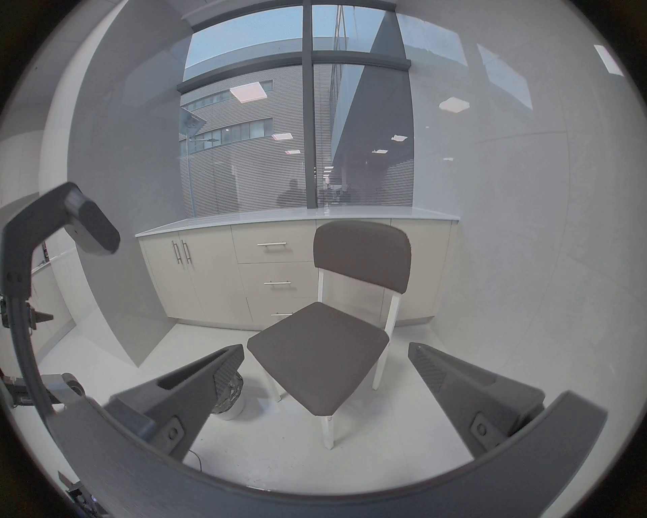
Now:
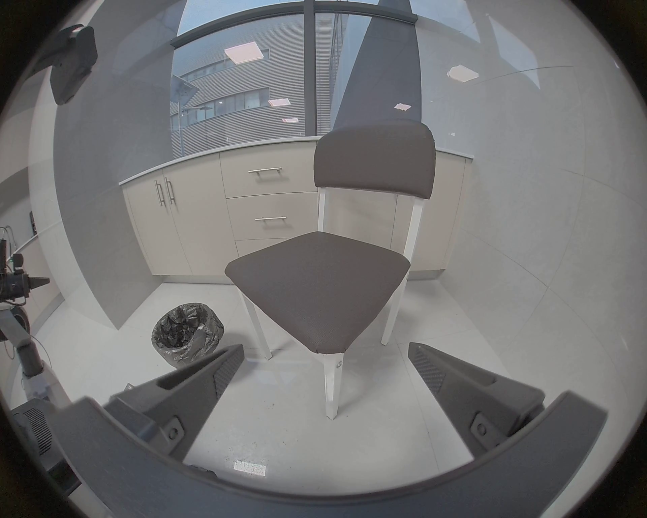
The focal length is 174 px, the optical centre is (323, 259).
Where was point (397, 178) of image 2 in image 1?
[379, 277]
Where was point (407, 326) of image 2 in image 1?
[396, 371]
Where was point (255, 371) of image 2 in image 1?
[268, 410]
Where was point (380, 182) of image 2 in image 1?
[366, 277]
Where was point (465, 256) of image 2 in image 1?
[451, 307]
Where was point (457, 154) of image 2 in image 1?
[442, 218]
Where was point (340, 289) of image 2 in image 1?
[331, 369]
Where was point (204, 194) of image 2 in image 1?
[218, 258]
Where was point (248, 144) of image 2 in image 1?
[256, 219]
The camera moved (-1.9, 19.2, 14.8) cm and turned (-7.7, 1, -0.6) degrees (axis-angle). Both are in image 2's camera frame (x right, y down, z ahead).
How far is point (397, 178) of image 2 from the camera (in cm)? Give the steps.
In image 1: (379, 277)
Lens distortion: too large to triangulate
Estimated depth ≈ 40.6 cm
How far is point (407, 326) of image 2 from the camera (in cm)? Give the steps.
In image 1: (396, 371)
Lens distortion: too large to triangulate
Estimated depth ≈ 75.8 cm
